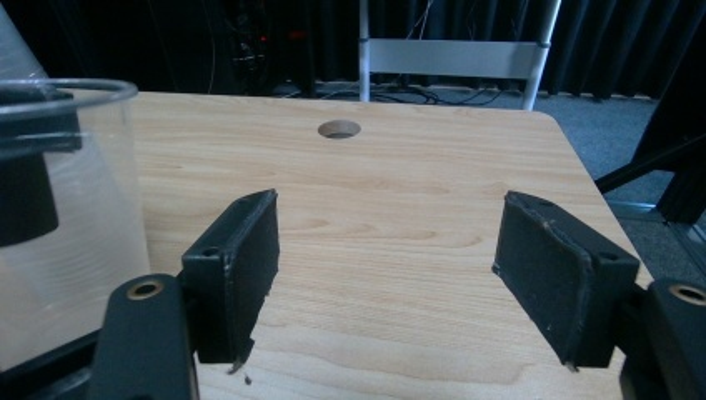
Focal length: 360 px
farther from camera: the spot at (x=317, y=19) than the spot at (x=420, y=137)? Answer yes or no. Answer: yes
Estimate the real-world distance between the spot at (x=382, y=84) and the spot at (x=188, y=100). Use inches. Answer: 70.4 inches
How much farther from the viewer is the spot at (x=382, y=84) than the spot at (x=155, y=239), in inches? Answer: 74.2 inches
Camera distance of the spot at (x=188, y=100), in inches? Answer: 20.1 inches
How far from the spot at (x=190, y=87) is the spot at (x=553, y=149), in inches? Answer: 59.0 inches
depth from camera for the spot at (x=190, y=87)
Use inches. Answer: 59.4 inches
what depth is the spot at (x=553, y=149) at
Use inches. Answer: 14.7 inches
